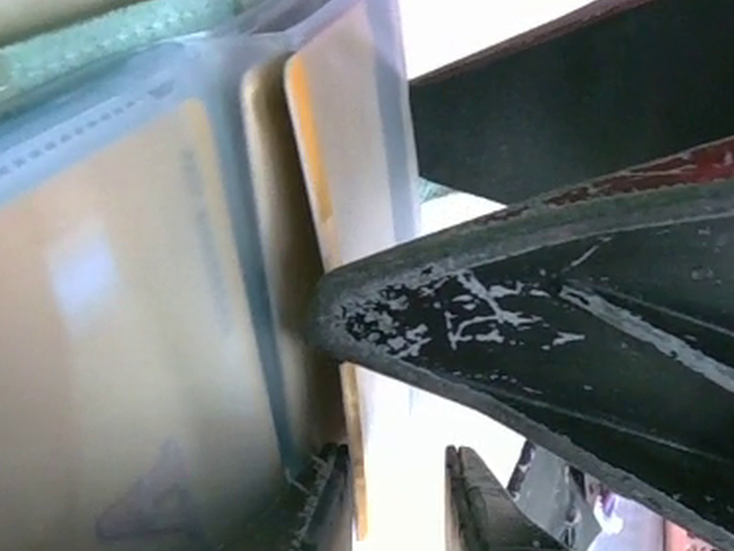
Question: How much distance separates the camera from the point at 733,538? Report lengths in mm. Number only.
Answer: 119

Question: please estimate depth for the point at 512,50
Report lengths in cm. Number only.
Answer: 16.2

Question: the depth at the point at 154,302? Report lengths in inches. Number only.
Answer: 4.0

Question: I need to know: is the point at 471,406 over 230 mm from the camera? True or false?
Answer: False.

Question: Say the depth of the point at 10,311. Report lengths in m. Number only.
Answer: 0.080

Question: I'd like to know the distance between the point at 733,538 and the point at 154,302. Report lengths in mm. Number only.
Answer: 88

